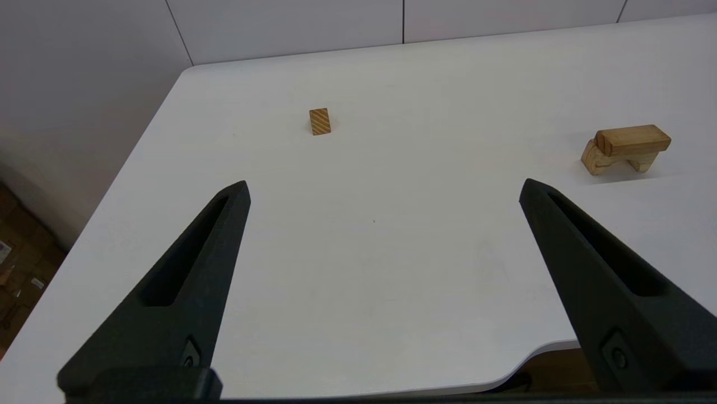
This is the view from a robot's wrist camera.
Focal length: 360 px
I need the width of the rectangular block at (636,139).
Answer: Approx. 3.0cm.
